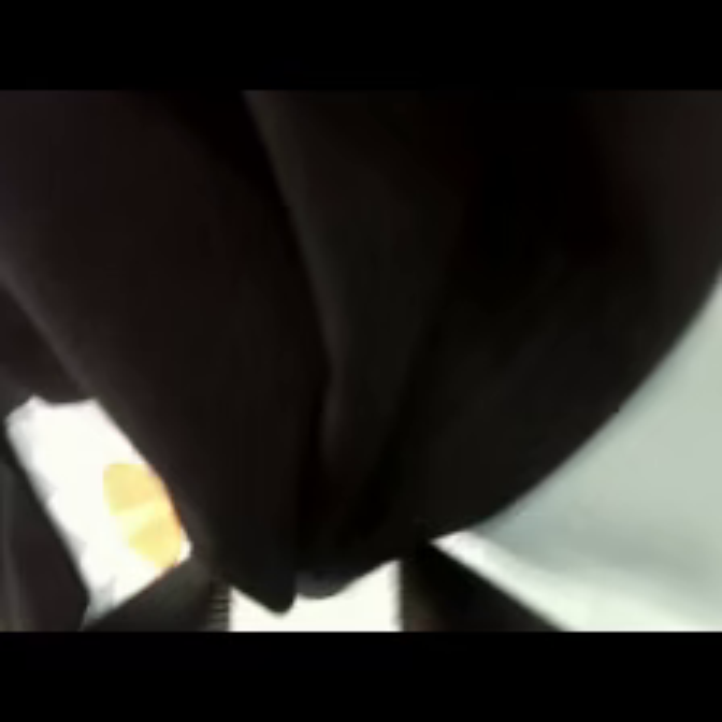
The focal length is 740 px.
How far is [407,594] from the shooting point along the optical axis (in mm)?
166

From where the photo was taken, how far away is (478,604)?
14.2cm

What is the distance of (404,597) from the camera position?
0.558 feet

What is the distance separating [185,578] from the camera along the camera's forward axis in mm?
155
